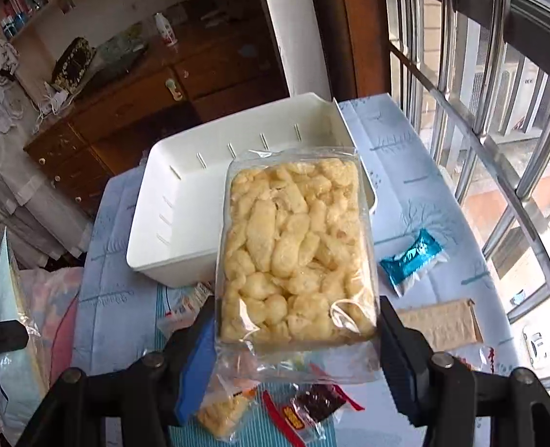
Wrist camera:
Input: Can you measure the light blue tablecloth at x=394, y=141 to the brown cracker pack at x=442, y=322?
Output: ~0.302 m
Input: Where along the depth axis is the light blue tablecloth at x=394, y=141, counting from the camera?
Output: ~0.451 m
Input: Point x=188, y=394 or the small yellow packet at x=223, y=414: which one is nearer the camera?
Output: point x=188, y=394
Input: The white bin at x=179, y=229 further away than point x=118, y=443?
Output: yep
